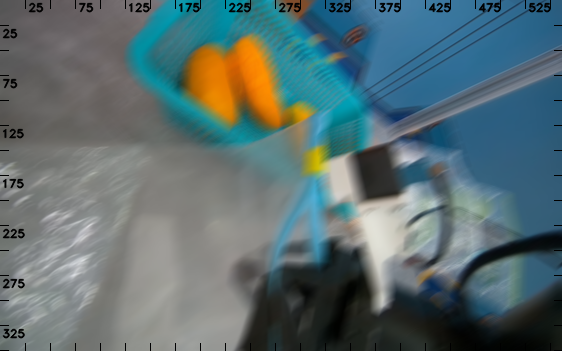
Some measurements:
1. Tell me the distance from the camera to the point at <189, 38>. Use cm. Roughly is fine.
I'd say 26cm.
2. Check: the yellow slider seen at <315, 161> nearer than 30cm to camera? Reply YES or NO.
YES
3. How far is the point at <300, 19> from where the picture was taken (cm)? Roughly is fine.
I'd estimate 46cm.
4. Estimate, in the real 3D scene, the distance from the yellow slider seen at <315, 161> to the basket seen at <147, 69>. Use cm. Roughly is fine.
Straight line: 17cm.
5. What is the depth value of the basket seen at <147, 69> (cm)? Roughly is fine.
Estimated at 18cm.
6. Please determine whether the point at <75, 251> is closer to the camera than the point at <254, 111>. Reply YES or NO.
YES
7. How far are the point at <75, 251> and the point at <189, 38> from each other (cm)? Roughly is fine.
That's roughly 26cm.
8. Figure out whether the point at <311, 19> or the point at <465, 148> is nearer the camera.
The point at <311, 19> is the nearer one.
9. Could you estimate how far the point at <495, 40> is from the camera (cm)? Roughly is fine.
About 49cm.
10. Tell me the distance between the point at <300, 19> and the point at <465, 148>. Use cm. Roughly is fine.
My estimate is 64cm.
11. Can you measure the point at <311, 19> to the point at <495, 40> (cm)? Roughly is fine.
My estimate is 47cm.
